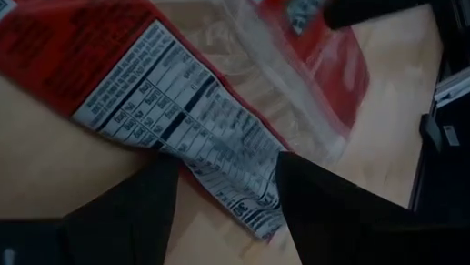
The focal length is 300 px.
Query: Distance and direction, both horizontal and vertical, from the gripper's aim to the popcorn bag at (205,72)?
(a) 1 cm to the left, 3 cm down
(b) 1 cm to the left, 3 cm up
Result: b
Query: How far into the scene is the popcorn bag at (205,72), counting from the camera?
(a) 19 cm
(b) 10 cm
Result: b
